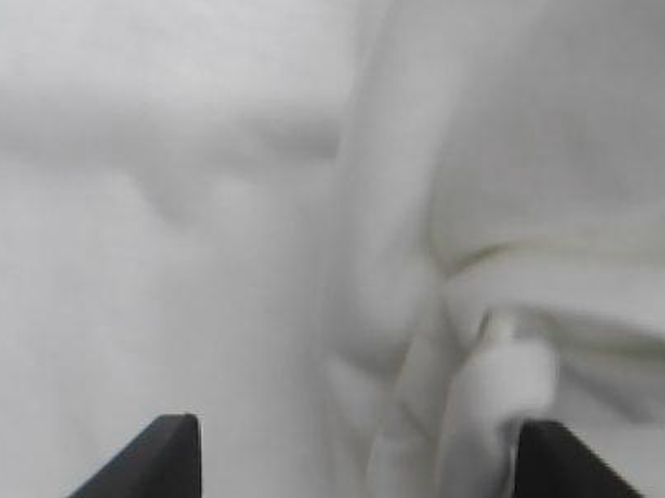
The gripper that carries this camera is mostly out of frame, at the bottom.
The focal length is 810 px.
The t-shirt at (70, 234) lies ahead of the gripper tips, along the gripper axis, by 6.6 cm.
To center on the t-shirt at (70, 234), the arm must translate left.
